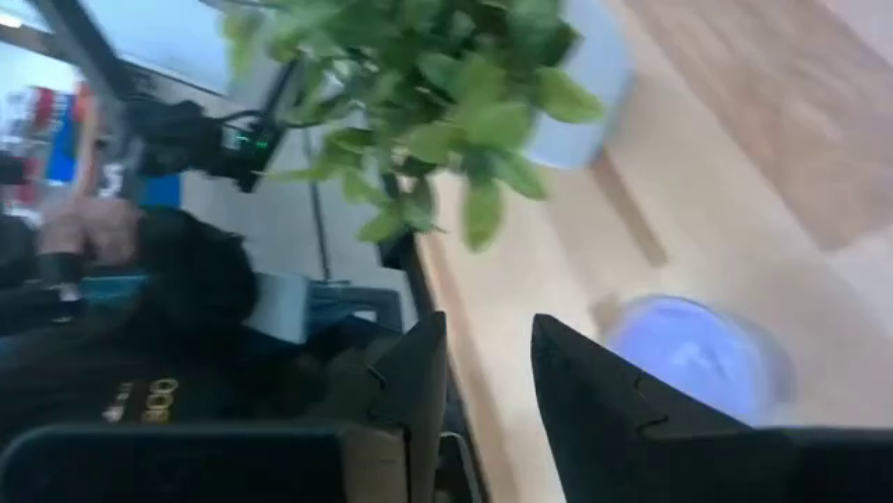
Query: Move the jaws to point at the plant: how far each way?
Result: left 1.2 centimetres, then up 6.0 centimetres
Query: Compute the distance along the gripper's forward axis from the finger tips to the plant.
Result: 3.2 centimetres
